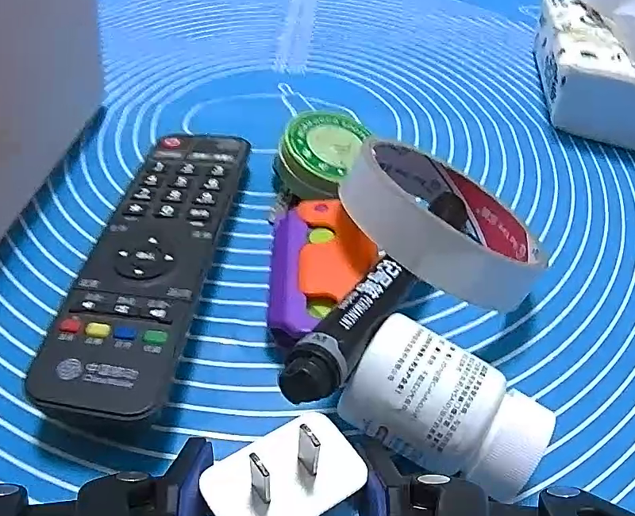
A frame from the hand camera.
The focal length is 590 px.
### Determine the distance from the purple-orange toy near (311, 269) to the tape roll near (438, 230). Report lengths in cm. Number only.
5.0

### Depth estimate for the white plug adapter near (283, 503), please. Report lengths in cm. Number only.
10.7

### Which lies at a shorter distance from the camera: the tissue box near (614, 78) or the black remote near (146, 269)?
black remote

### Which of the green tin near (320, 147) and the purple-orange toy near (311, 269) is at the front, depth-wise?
purple-orange toy

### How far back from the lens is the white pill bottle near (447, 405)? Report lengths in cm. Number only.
15.7

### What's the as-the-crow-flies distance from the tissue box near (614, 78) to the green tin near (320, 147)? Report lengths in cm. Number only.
18.2

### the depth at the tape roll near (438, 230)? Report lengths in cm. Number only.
19.1

